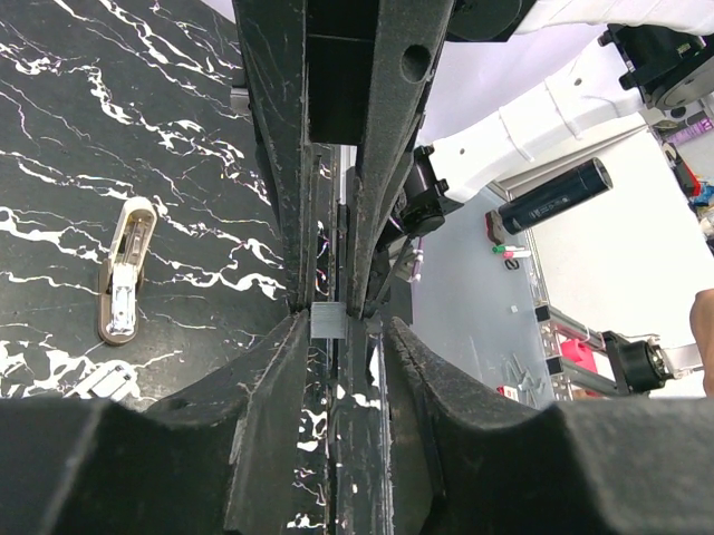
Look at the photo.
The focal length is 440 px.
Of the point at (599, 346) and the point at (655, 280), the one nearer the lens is the point at (599, 346).
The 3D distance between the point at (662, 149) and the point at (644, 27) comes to 242.9 cm.
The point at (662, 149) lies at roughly 228.5 cm from the camera.
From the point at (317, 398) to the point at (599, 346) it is 80.8 cm.
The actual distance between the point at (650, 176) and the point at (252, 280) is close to 231.3 cm.
